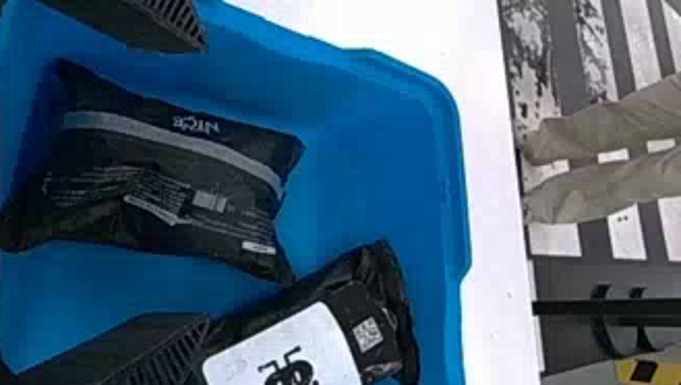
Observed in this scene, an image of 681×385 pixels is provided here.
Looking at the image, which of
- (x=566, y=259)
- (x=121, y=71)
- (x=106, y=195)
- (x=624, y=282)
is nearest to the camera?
(x=106, y=195)

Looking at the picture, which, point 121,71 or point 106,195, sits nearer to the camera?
point 106,195

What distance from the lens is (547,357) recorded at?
67.52 inches

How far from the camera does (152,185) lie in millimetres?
207

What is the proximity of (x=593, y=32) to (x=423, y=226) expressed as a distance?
2948mm

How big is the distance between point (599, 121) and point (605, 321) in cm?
96.9

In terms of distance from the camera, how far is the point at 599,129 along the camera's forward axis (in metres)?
1.589

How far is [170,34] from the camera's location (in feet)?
0.470

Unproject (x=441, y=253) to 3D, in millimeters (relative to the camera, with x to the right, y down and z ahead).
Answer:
(60, 36, 262)

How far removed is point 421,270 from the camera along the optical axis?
0.884ft

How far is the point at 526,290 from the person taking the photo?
1.362 feet

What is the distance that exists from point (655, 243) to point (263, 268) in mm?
2995

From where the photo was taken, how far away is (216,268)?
0.815 feet

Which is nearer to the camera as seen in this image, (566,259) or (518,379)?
(518,379)

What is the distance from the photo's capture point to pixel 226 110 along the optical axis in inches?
10.66

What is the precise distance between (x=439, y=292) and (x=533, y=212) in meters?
1.631

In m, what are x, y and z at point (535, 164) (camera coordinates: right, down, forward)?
(0.843, -0.121, 1.885)

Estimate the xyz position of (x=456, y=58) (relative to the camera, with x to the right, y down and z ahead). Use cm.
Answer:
(11.2, -12.9, 42.3)

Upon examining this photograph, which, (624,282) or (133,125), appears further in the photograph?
(624,282)

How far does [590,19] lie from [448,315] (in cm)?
300.7

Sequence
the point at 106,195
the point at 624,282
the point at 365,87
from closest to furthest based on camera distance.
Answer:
the point at 106,195, the point at 365,87, the point at 624,282

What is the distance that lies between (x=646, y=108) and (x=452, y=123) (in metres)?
1.531

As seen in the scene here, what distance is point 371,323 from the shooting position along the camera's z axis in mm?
240
